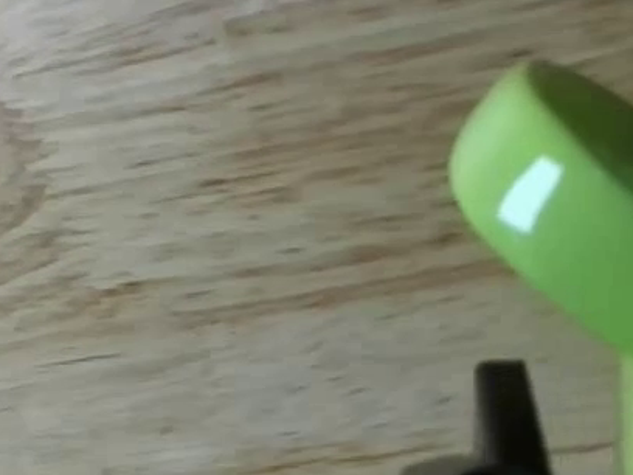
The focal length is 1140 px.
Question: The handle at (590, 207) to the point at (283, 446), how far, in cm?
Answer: About 12.5 cm

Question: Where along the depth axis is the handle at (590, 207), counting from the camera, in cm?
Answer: About 13.5 cm

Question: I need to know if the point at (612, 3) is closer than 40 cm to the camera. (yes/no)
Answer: Yes

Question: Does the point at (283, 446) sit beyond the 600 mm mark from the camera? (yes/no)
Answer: No

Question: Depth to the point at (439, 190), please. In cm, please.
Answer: About 21.7 cm

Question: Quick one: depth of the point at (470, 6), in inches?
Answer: About 8.1 in

